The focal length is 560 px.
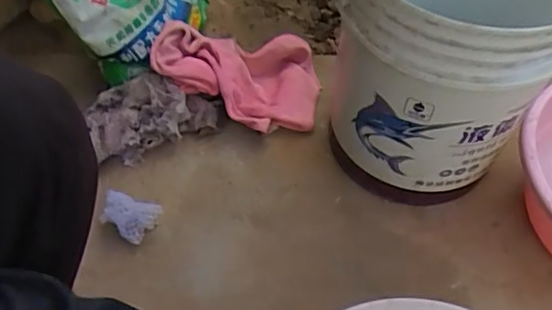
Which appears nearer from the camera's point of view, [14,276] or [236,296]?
[14,276]

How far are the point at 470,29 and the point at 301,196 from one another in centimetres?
40.0

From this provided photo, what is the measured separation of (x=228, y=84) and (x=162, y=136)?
139 mm

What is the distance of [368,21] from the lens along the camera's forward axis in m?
0.669

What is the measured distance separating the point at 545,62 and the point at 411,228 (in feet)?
1.087

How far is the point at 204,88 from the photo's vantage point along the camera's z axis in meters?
0.941

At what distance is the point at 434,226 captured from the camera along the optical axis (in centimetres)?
85.7

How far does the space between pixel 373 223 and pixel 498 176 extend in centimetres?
22.7

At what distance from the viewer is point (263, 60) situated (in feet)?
3.378

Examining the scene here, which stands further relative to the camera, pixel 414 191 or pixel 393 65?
pixel 414 191

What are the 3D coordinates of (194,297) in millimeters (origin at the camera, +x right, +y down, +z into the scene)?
(-112, 196, 778)

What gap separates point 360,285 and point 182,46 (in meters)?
0.496

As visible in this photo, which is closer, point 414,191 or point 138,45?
point 414,191

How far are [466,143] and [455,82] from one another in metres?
0.131

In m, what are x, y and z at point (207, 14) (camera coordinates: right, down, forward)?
(-0.147, -0.302, 1.211)

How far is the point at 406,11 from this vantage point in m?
0.599

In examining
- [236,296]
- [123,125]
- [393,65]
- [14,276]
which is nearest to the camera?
[14,276]

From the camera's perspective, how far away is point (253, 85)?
1.012 meters

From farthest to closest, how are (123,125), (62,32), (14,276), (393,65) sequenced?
(62,32) > (123,125) > (393,65) > (14,276)

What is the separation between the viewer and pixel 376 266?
814mm

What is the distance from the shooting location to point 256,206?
2.882 feet

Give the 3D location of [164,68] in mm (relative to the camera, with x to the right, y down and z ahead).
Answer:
(-185, -143, 937)

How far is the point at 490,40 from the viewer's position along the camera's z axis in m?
0.581
